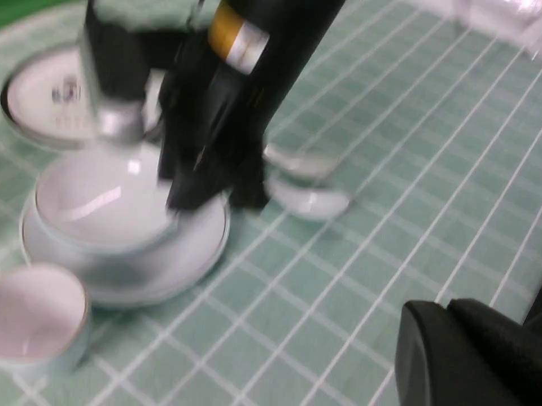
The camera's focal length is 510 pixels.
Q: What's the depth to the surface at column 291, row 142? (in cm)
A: Approx. 57.1 cm.
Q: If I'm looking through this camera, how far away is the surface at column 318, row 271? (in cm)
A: Approx. 45.9 cm.
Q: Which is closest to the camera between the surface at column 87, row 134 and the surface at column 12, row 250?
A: The surface at column 12, row 250.
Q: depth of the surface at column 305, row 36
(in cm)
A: Approx. 26.3 cm.
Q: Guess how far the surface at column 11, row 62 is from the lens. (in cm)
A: Approx. 60.6 cm.
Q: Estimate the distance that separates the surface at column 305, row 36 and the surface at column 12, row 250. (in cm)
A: Approx. 31.8 cm.
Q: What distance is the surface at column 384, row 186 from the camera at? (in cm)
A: Approx. 54.2 cm.
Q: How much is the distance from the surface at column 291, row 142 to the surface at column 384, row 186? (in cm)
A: Approx. 11.2 cm.
